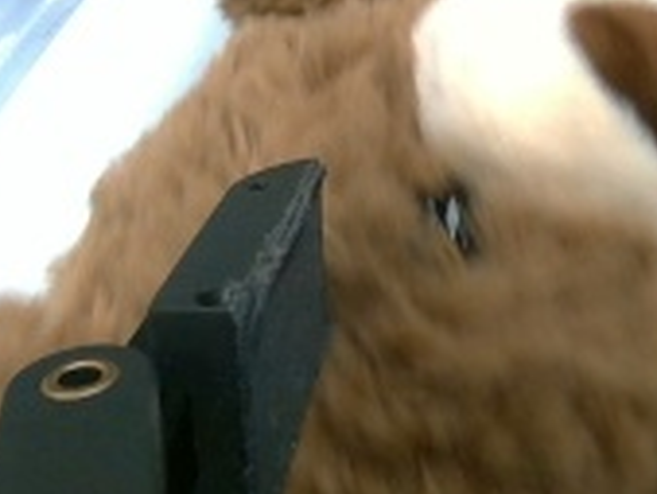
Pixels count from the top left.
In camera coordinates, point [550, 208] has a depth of 10 cm.
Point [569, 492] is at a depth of 9 cm.
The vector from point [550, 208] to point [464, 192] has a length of 1 cm.
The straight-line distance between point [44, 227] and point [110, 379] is 20 cm.
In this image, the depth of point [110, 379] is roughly 7 cm.
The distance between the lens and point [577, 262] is 10 cm.
